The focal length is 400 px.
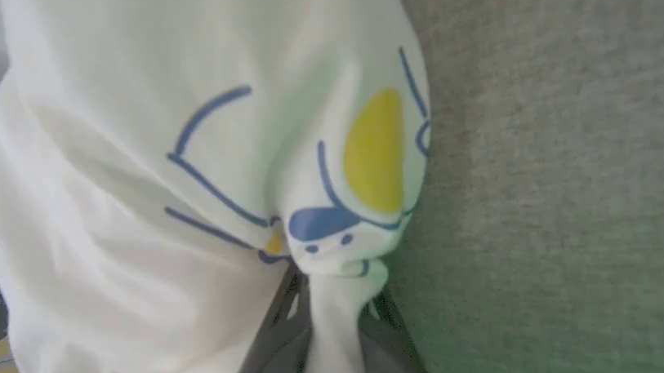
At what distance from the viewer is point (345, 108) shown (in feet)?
0.249

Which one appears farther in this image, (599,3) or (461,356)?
(461,356)

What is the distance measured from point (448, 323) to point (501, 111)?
4.9 cm

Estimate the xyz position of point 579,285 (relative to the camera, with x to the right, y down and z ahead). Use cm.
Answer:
(4.5, 1.8, 7.2)

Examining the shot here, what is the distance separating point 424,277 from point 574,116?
47 millimetres

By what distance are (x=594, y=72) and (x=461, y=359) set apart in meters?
0.065

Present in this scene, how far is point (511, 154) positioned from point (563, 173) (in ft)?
0.033

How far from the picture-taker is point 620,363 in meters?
0.069

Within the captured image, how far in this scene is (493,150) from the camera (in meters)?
0.081

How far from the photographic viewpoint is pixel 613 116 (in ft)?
0.221

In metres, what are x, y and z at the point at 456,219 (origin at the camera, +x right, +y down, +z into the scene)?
(0.027, 0.007, 0.087)

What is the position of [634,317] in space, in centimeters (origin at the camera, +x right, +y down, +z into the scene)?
(5.3, 2.3, 6.7)

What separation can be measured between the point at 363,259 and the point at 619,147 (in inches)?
1.91

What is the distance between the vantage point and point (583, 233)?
0.233 ft

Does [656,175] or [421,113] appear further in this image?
[421,113]

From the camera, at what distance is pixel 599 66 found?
6.8cm

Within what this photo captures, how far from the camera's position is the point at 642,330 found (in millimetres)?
66

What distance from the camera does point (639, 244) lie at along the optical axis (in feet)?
0.216

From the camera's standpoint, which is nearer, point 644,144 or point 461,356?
point 644,144

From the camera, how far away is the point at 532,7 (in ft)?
0.247

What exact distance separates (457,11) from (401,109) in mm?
24
